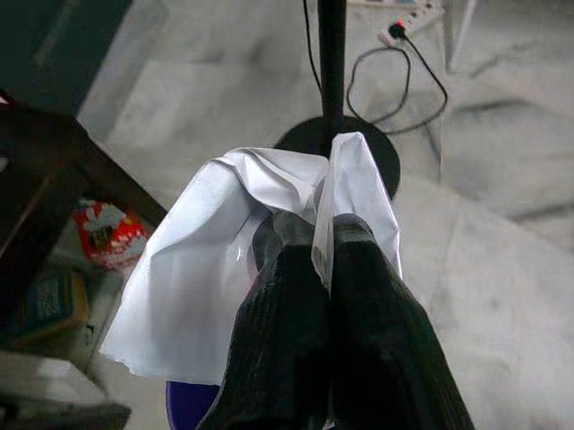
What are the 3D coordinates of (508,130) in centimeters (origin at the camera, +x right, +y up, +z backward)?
(49.5, 18.0, -80.6)

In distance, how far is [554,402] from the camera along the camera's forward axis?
2.010 ft

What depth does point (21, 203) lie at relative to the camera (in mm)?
374

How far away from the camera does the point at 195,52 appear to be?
96.7cm

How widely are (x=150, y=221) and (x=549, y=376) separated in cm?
73.2

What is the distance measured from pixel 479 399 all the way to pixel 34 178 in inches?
29.14

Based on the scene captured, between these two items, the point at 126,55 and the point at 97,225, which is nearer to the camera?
the point at 97,225

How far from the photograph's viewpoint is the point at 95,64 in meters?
0.96

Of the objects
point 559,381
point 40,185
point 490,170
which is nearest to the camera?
point 40,185

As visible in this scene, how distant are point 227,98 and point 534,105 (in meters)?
0.72

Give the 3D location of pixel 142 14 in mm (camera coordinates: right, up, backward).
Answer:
(-414, 565, -1040)

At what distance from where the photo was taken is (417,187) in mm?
771

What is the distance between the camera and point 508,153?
2.586 feet

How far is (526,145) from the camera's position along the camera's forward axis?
31.23 inches

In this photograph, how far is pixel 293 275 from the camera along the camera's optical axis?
6.3 cm

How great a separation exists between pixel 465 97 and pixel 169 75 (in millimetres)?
733

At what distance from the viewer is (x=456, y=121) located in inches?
32.17

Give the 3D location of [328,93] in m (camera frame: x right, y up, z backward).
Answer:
(0.069, 0.192, -0.592)

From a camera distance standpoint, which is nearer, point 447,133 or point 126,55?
point 447,133

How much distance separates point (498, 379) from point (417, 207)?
13.42 inches

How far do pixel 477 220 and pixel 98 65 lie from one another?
1.01 metres

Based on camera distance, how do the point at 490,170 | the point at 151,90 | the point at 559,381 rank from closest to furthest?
the point at 559,381, the point at 490,170, the point at 151,90
